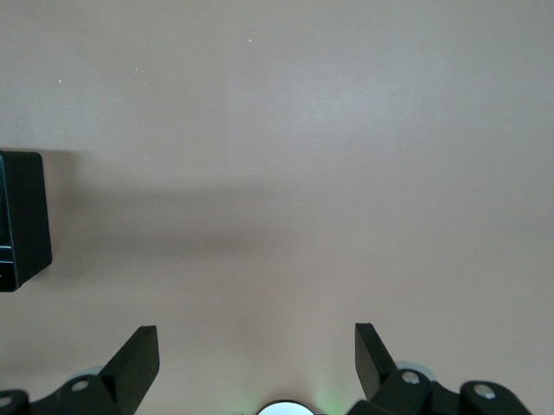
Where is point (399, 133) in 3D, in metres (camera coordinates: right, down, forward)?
(0.218, -0.137, 0.606)

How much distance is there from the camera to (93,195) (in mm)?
644

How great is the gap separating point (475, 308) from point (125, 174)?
739 mm

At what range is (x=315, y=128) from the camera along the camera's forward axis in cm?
60.7

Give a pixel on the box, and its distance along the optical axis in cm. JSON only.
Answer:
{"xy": [18, 216], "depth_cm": 56.2}

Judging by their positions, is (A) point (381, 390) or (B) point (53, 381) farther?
(B) point (53, 381)

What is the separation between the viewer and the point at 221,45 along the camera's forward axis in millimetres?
583

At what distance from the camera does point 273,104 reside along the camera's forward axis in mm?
601

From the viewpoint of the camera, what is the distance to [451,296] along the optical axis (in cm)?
66.7

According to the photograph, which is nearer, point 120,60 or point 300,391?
point 120,60

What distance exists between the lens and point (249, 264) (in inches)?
26.18

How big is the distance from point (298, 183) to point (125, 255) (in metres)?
0.372

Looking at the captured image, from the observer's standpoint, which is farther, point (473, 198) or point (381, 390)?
point (473, 198)

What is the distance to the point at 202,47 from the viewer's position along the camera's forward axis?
0.584 meters

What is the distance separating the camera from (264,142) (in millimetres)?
615

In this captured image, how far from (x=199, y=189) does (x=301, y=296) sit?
292mm

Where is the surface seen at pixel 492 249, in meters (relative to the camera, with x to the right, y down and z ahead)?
(0.414, 0.079, 0.645)

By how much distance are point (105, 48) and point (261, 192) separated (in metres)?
0.377
